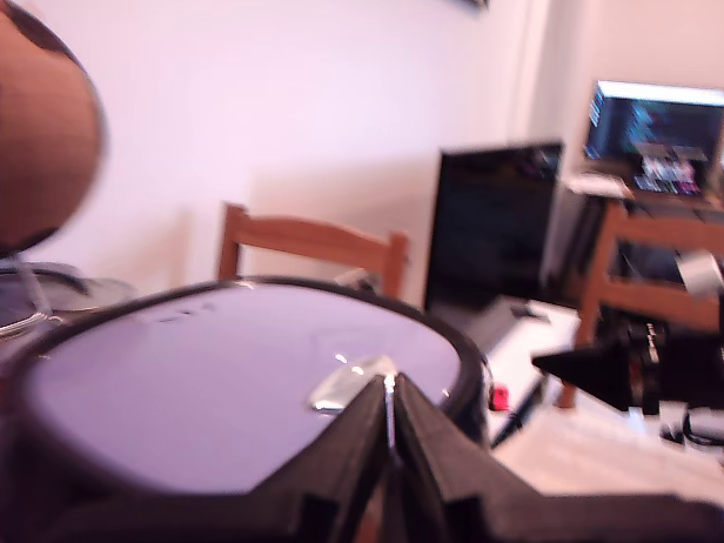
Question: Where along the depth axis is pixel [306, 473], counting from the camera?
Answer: Somewhere near 86 millimeters.

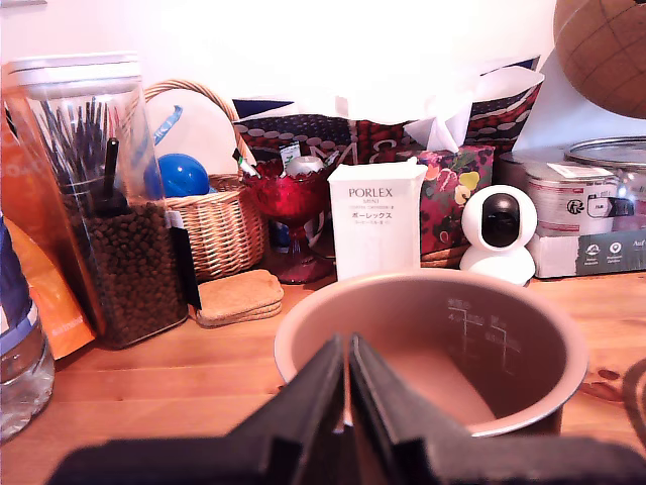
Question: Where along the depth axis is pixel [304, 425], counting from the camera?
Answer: Somewhere near 83 millimeters.

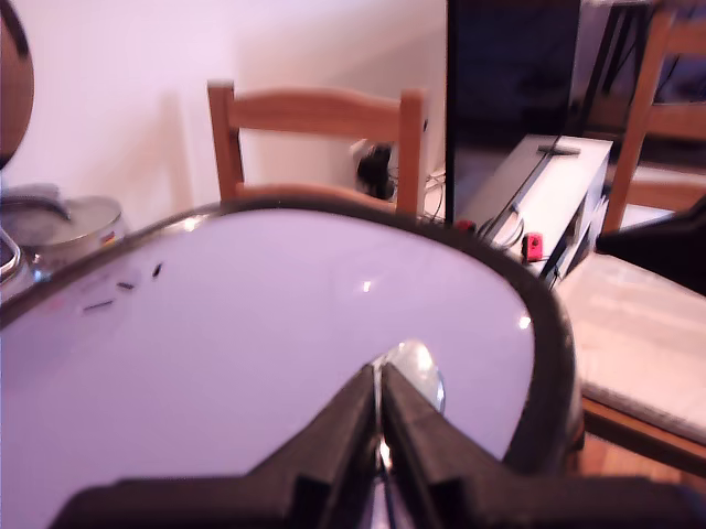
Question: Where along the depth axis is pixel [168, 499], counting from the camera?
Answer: Somewhere near 56 millimeters.

